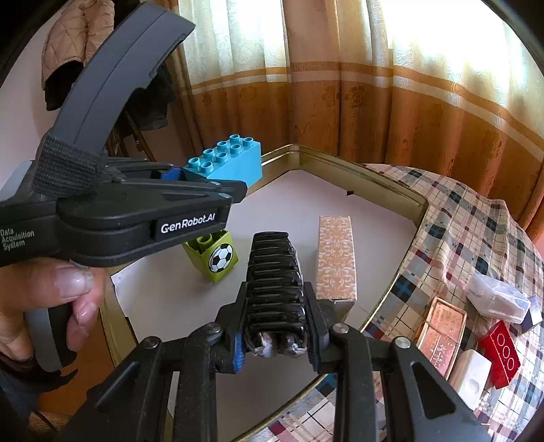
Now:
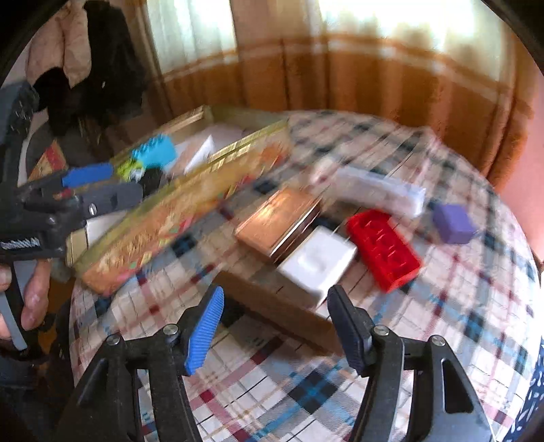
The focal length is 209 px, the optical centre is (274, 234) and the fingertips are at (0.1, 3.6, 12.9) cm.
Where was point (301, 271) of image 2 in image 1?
[466, 394]
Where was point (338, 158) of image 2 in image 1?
[451, 245]
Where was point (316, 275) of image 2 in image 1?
[475, 395]
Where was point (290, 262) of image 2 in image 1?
[461, 388]
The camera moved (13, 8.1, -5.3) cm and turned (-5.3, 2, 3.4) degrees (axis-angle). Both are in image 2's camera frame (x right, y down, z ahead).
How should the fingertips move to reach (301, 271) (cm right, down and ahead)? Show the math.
Same point in image 1: (466, 394)
Lens distortion: too large to triangulate
Depth ≈ 13.3 cm
Right of the camera = (x - centre x) * depth / focal length = (301 - 274) * 13.3 / 209 = 1.7 cm
Down from the camera = (y - centre y) * depth / focal length = (271 - 234) * 13.3 / 209 = 2.4 cm
Offset = (right, down, depth) - fingertips = (1.7, 2.4, 13.3) - (0.1, 3.6, 12.9) = (1.6, -1.2, 0.4) cm
Between the fingers? maybe
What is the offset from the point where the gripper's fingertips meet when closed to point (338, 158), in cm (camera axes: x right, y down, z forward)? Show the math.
Same point in image 1: (451, 245)
Lens distortion: too large to triangulate
Depth ≈ 24.8 cm
Right of the camera ≈ 8.3 cm
Down from the camera ≈ -9.8 cm
Offset = (right, down, depth) - fingertips = (8.3, -9.8, 24.8) - (0.1, 3.6, 12.9) = (8.2, -13.4, 11.9) cm
Between the fingers? no
